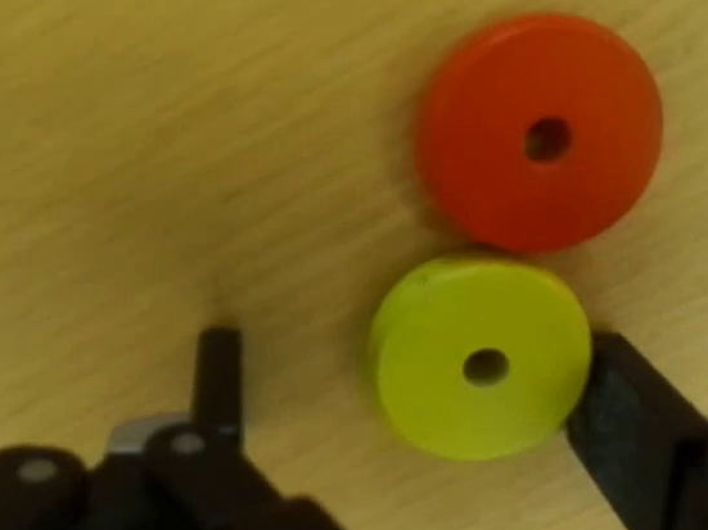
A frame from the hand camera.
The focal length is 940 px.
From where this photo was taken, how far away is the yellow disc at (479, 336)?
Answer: approx. 0.154 m
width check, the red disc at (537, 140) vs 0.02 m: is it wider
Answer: yes
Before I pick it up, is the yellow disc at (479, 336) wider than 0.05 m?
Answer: no
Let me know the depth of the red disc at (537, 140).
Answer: approx. 0.146 m
